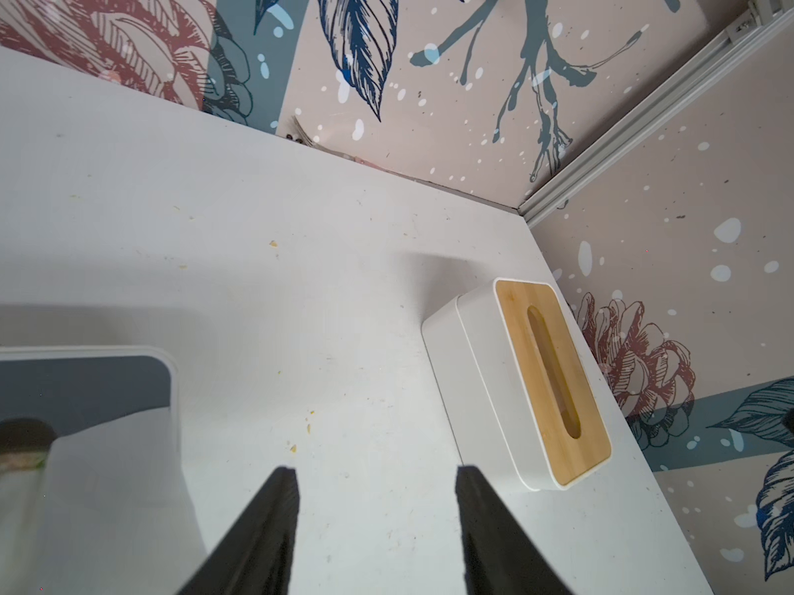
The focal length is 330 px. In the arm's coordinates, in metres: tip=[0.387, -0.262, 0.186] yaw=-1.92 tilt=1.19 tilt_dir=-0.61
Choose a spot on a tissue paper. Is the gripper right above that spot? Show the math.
Tissue paper: pixel (116, 463)
Spot straight below the gripper: (234, 525)
Offset right in the image ≈ -0.069 m
Offset up in the image ≈ 0.015 m
Image right, in the arm's axes = (cos(yaw), sin(yaw)) = (cos(-1.92), sin(-1.92)) = (-0.342, -0.940)
Image up, in the arm's axes = (-sin(yaw), cos(yaw)) = (0.940, -0.342)
Move = offset right · image right + offset up · image up = -0.069 · (-0.342, -0.940) + 0.015 · (0.940, -0.342) = (0.038, 0.060) m
New position = tip + move = (0.387, -0.262) + (0.038, 0.060) = (0.425, -0.202) m
Distance to move = √(0.038² + 0.060²) = 0.071 m
Lined up (within 0.02 m)? 0.071 ≥ 0.02, so no
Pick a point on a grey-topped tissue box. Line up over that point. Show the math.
Grey-topped tissue box: pixel (39, 387)
Spot straight below the gripper: (234, 525)
Offset right in the image ≈ -0.110 m
Offset up in the image ≈ 0.042 m
Image right, in the arm's axes = (cos(yaw), sin(yaw)) = (cos(-1.92), sin(-1.92)) = (-0.342, -0.940)
Image up, in the arm's axes = (-sin(yaw), cos(yaw)) = (0.940, -0.342)
Move = offset right · image right + offset up · image up = -0.110 · (-0.342, -0.940) + 0.042 · (0.940, -0.342) = (0.077, 0.089) m
New position = tip + move = (0.387, -0.262) + (0.077, 0.089) = (0.464, -0.173) m
Distance to move = √(0.077² + 0.089²) = 0.118 m
Lined up before moving (within 0.02 m)? 0.118 ≥ 0.02, so no
